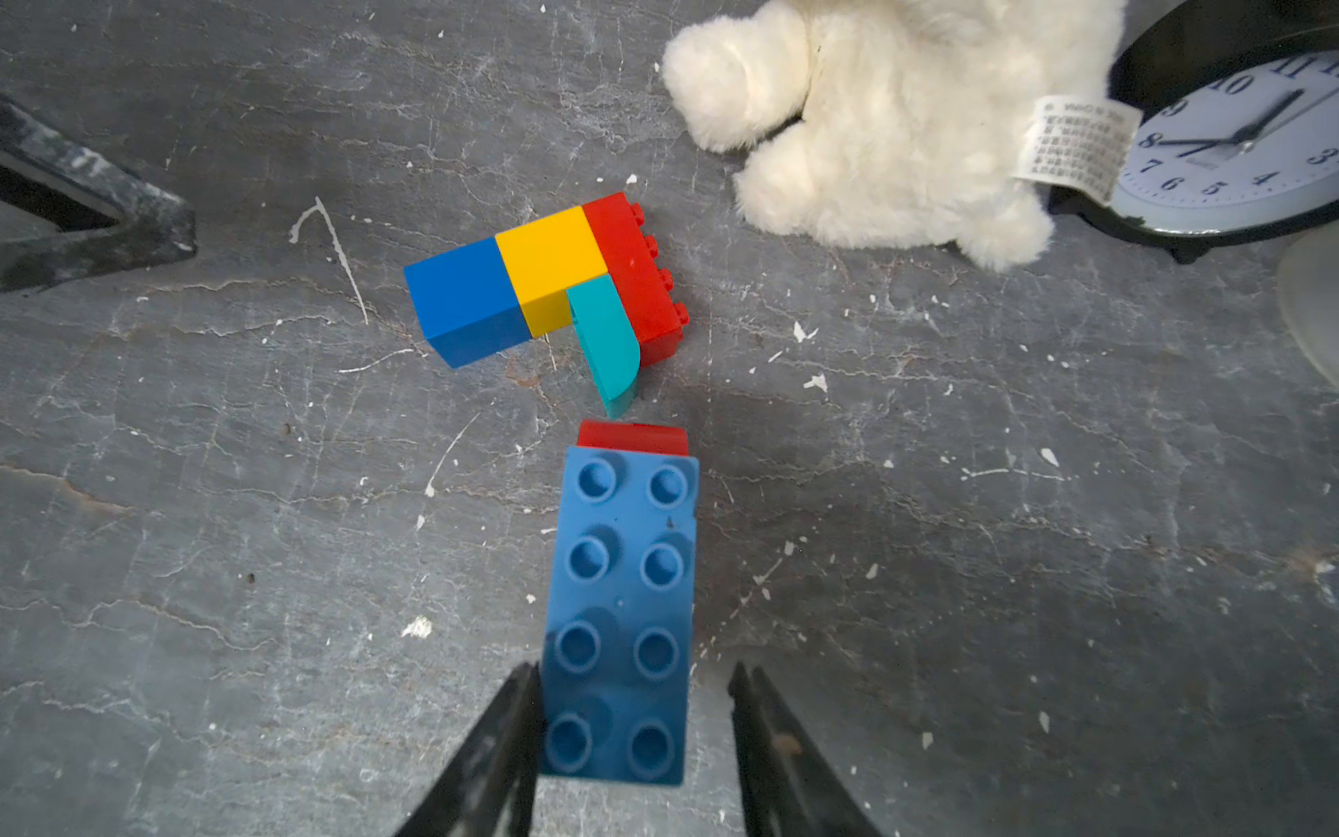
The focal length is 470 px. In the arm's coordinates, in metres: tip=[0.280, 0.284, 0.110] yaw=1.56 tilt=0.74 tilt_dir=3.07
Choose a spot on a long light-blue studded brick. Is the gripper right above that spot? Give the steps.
Long light-blue studded brick: pixel (622, 616)
Where the gripper would land: (647, 686)
Gap right in the picture ≈ -0.005 m
Gap up in the picture ≈ 0.013 m
Picture right, in the arm's axes = (cos(yaw), sin(yaw)) = (cos(1.56), sin(1.56)) = (0.011, 1.000)
Picture up, in the arm's axes = (-sin(yaw), cos(yaw)) = (-1.000, 0.011)
Move = gap right × picture right + gap up × picture up = -0.005 × (0.011, 1.000) + 0.013 × (-1.000, 0.011) = (-0.013, -0.005) m
Target = tip + move = (0.280, 0.284) + (-0.013, -0.005) = (0.267, 0.279) m
Distance to move = √((-0.013)² + (-0.005)²) = 0.014 m
Lined up (within 0.02 m)? 0.014 < 0.02, so yes
